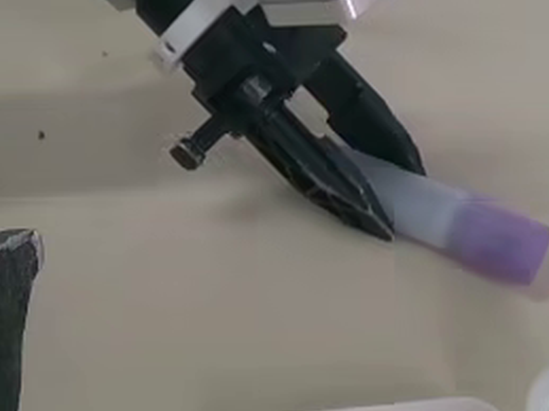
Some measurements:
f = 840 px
I'd like the distance from the camera to the point at (x=461, y=183). I need it in cm. Just the number. 35.8
I'd like the distance from the camera to the point at (x=107, y=159). I need it in cm. Just the number. 36.2
I'd like the distance from the camera to the point at (x=274, y=185). I need it in cm. Just the number. 35.6
I'd like the distance from the camera to the point at (x=13, y=159). I need it in cm. Just the number. 36.1
I'd like the distance from the camera to the point at (x=308, y=407). I need it in cm. Just the number. 28.3
I'd like the distance from the camera to the point at (x=461, y=134). I need it in cm. Just the number. 37.9
If I'm looking through this camera, how far away is the point at (x=115, y=236)? I need it in cm. Just the number. 33.3
